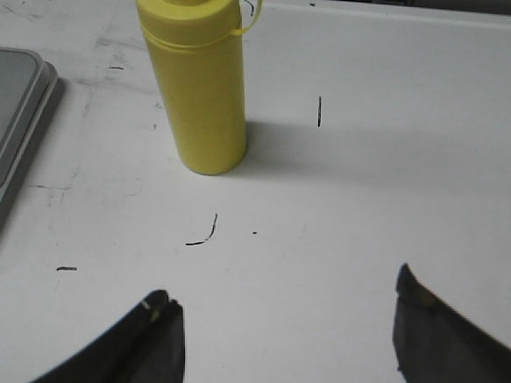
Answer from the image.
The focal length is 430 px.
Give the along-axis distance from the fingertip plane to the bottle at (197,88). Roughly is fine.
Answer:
20 cm
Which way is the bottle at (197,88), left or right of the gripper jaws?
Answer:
left
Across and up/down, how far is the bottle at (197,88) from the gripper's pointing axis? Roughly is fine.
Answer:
left: 6 cm / up: 4 cm
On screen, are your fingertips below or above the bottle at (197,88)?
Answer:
below
